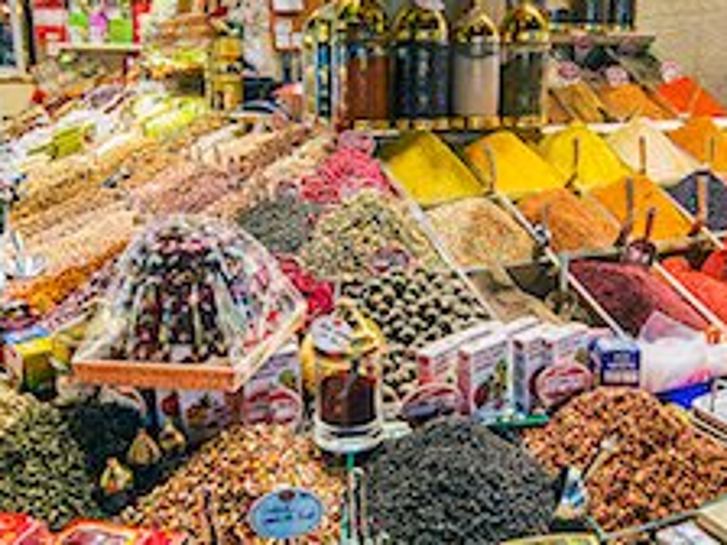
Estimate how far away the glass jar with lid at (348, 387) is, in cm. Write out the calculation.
Edges: (345, 301), (343, 454)
Real size ≈ 30.5 cm
Size in the image = √((345 − 343)² + (454 − 301)²) = 153 px
Focal length ≈ 780 px
Distance from the camera = focal length × real size ÷ size in the image = 780 × 30.5 ÷ 153 = 155.5 cm
